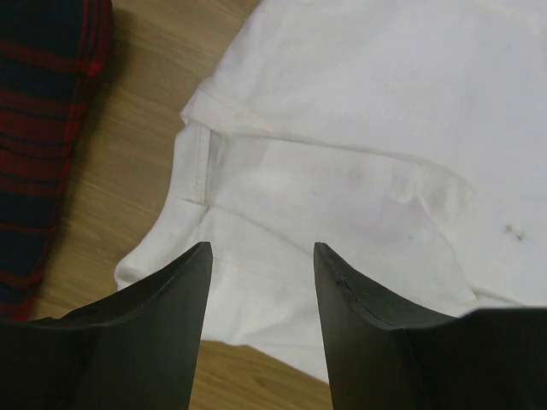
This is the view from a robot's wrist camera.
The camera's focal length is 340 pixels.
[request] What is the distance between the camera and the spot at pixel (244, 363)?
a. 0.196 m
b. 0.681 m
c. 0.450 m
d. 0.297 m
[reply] d
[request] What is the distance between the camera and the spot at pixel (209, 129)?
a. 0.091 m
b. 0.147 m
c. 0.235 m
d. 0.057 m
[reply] c
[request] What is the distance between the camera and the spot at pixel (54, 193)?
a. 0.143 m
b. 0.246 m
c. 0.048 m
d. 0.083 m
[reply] b
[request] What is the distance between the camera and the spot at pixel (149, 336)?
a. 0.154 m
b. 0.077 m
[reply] b
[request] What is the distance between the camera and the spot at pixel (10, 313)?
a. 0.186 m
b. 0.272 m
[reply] b
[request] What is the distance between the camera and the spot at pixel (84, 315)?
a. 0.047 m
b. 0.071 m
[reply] b
